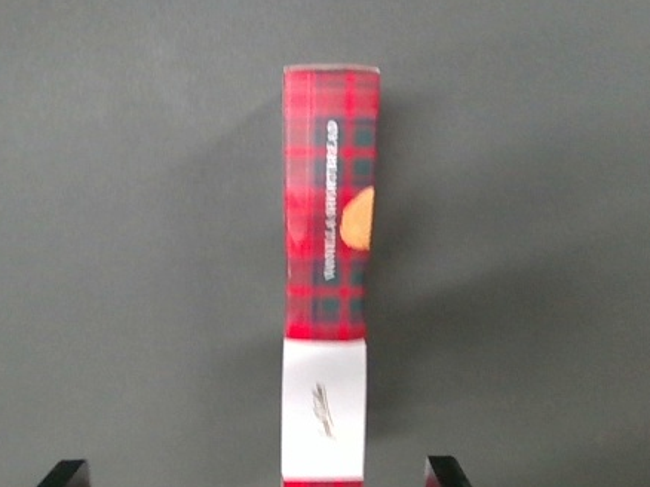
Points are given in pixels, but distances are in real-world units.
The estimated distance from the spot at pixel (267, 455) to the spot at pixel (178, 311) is 4.6 in.
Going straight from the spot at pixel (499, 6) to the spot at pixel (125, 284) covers 10.9 in.
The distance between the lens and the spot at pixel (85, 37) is 13.0 in.
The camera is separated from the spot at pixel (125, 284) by 14.1 in.
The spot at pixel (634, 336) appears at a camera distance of 14.9 in.
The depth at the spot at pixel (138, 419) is 14.9 in.
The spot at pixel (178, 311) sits 14.3 in from the camera.
